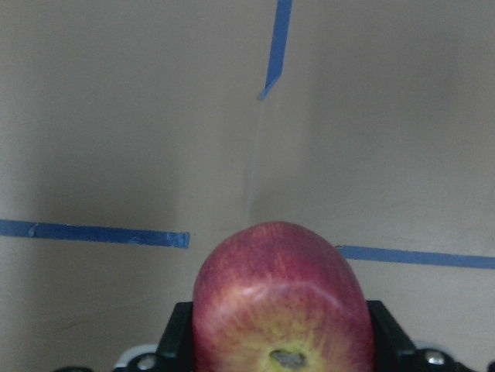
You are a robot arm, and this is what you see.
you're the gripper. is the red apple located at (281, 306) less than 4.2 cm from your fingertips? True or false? true
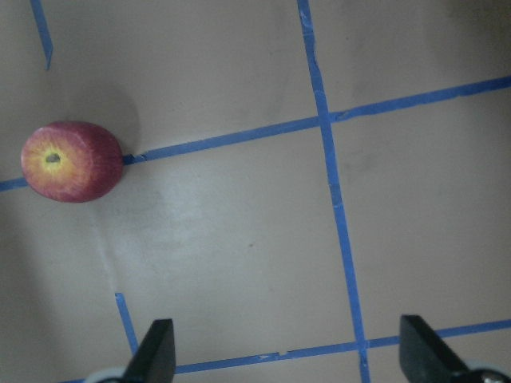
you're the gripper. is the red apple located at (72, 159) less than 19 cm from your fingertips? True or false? false
